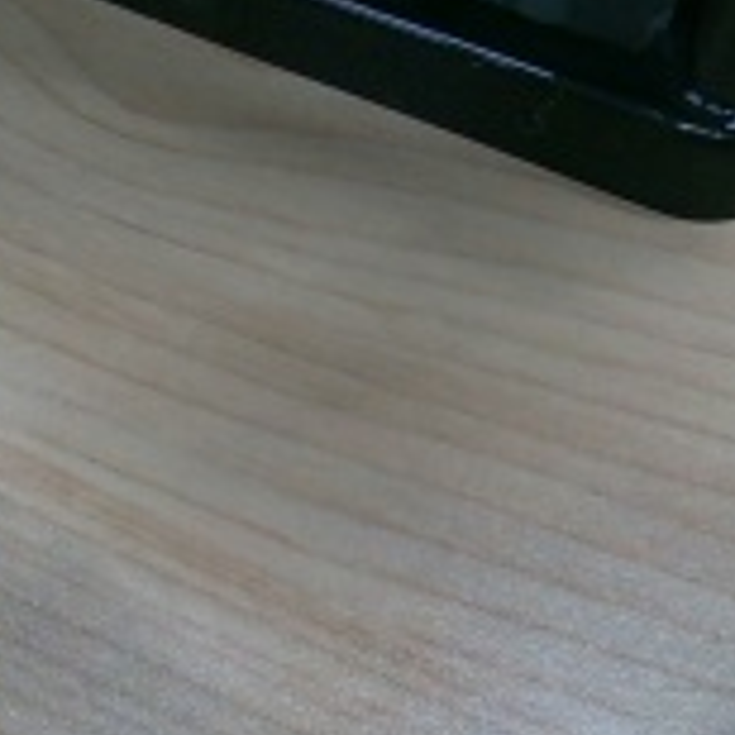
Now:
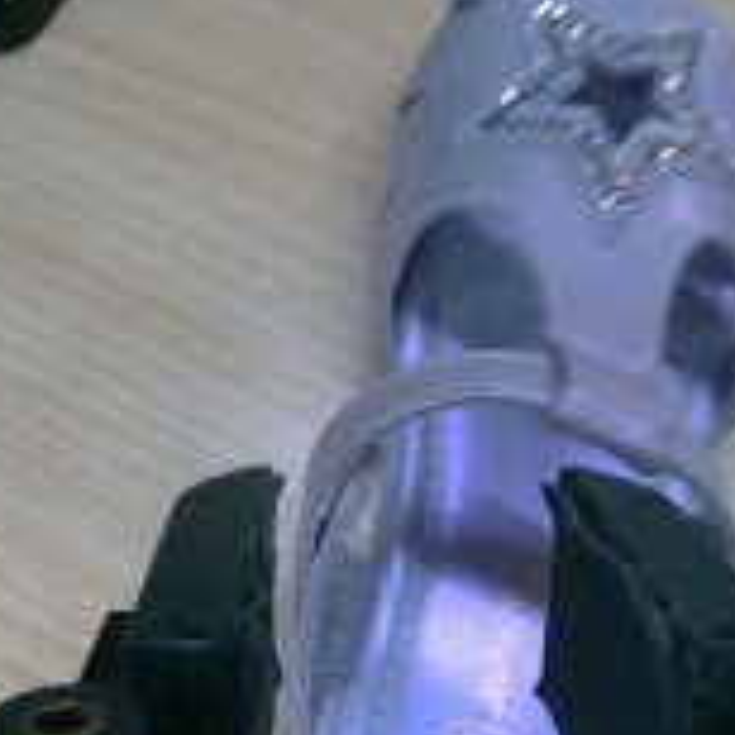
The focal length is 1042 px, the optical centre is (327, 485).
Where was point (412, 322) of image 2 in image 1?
out of view
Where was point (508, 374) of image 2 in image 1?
out of view
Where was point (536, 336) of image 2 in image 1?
out of view
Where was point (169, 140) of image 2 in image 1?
out of view
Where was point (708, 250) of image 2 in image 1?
out of view
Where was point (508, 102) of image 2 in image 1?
out of view
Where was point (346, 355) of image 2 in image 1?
out of view
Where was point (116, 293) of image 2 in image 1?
out of view
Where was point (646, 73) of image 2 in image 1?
out of view
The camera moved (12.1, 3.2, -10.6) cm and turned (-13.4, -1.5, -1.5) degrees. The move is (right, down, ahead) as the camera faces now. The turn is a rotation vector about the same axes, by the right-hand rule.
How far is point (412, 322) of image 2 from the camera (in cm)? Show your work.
In image 1: out of view, so can't triangulate
Depth by eye ≈ 16.8 cm
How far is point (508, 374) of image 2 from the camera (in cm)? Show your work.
In image 1: out of view, so can't triangulate
Depth by eye ≈ 13.1 cm
